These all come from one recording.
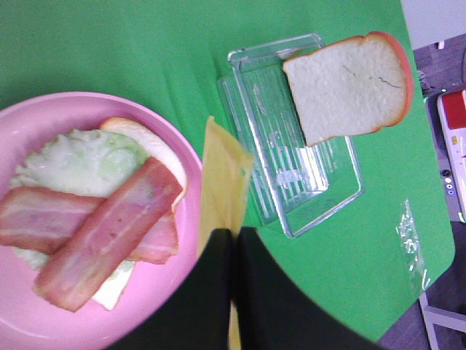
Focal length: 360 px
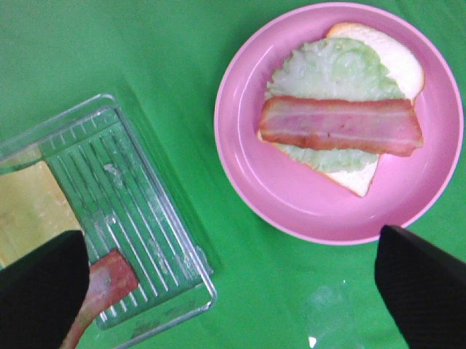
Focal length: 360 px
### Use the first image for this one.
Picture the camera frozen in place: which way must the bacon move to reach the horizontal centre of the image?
right

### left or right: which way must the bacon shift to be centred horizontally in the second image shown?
left

